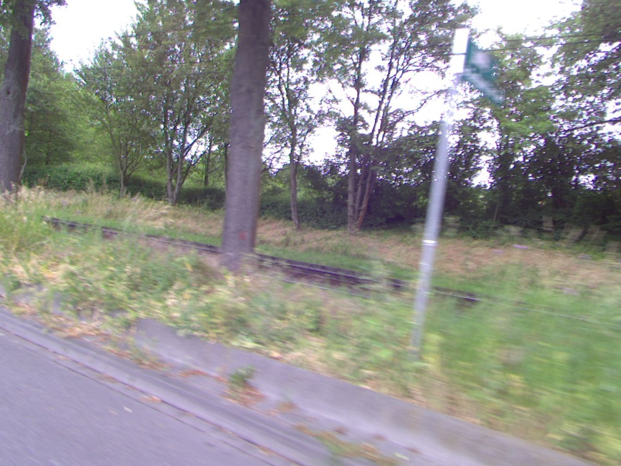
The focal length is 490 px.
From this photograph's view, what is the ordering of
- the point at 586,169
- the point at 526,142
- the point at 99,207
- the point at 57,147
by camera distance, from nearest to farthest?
the point at 526,142, the point at 586,169, the point at 99,207, the point at 57,147

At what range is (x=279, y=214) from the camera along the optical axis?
84.2ft

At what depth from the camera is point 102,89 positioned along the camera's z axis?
94.8 feet

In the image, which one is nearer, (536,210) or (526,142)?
(526,142)

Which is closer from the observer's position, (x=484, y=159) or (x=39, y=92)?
(x=484, y=159)

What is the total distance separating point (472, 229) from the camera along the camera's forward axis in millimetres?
21319

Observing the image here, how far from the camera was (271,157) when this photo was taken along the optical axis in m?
30.4

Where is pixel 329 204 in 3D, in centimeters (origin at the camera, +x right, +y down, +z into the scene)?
(96, -136, 2476)

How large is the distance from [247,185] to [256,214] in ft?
1.53

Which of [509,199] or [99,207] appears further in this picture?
[99,207]

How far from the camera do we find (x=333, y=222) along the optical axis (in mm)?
24091

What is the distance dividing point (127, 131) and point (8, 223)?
22.5 metres

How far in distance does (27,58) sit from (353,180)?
14215 mm

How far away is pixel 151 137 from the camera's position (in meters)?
28.5

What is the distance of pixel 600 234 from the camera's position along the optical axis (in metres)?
19.3

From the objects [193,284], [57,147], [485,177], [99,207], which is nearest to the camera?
[193,284]

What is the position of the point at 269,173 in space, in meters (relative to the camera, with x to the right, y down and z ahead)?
(-2.33, -3.26, 28.05)

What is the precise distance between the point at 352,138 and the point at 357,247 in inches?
187

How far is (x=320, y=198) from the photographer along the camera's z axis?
2587cm

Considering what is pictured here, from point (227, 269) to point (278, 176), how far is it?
66.6 feet

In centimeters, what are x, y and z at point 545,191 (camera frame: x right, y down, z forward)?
(1065, -182, 2174)

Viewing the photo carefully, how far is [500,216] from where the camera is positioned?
68.6 feet

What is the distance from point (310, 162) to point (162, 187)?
10.4 m
